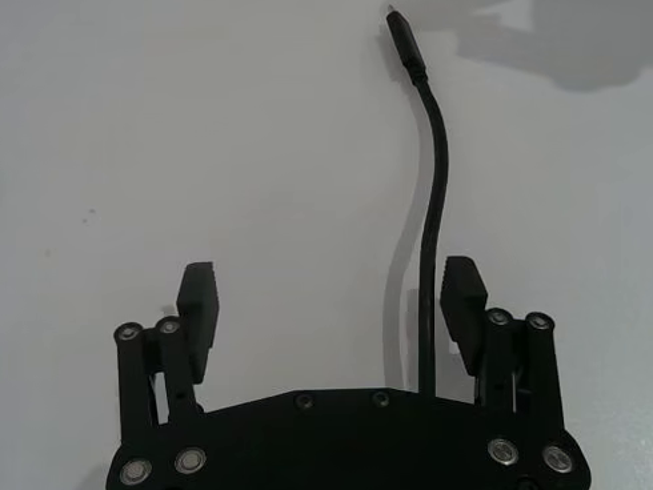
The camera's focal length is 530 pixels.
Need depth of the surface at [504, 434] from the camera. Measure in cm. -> 10.4 centimeters
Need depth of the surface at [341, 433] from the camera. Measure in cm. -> 10.4 centimeters
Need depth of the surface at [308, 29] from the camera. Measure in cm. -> 27.7 centimeters
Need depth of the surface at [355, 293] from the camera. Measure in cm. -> 19.6 centimeters
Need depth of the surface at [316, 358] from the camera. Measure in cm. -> 18.3 centimeters
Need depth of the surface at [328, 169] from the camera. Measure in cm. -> 22.7 centimeters
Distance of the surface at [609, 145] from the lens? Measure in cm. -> 22.5 centimeters
